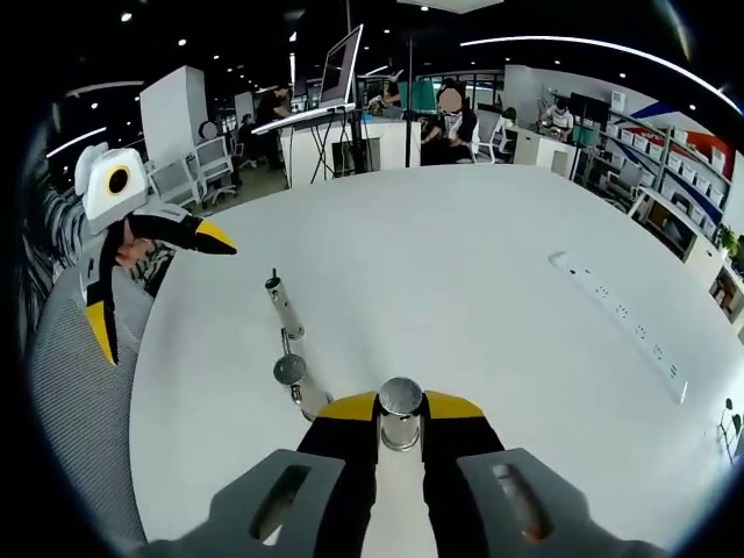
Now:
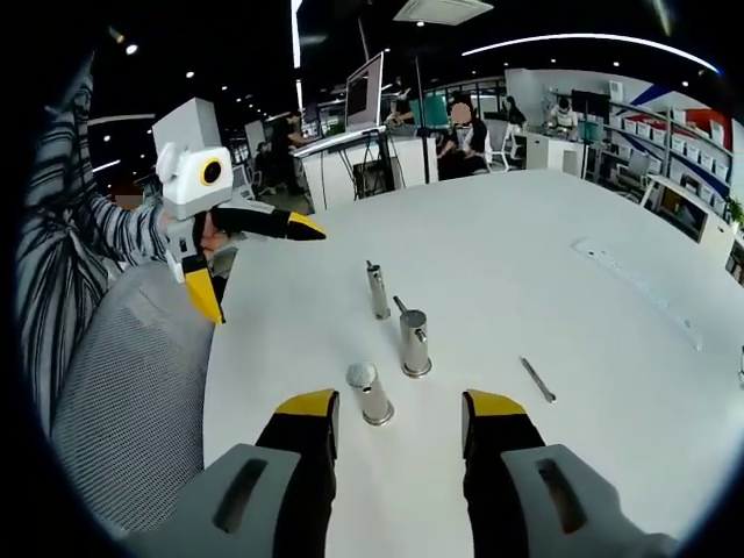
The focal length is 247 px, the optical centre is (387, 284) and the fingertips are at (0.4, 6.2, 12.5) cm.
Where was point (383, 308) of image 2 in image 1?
[292, 325]
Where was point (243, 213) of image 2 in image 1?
[155, 220]
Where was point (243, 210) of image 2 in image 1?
[155, 217]
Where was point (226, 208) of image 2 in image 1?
[140, 215]
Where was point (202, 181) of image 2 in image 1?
[109, 192]
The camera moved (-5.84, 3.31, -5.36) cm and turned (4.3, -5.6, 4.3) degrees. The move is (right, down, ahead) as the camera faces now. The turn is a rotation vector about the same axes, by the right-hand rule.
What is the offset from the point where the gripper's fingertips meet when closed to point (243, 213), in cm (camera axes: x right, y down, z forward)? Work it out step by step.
Match in image 1: (155, 220)
Lens distortion: too large to triangulate
Estimated depth ≈ 22.4 cm
Right of the camera ≈ -15.4 cm
Down from the camera ≈ -7.6 cm
Offset = (right, down, depth) − fingertips = (-15.4, -7.6, 22.4) − (0.4, 6.2, 12.5) = (-15.8, -13.8, 9.9) cm
Is that point where the fingertips would close? no
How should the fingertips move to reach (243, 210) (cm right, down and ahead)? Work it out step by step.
Match in image 1: (155, 217)
Lens distortion: too large to triangulate
Estimated depth ≈ 22.3 cm
Right of the camera ≈ -15.4 cm
Down from the camera ≈ -7.8 cm
Offset = (right, down, depth) − fingertips = (-15.4, -7.8, 22.3) − (0.4, 6.2, 12.5) = (-15.8, -14.0, 9.8) cm
Is that point where the fingertips would close? no
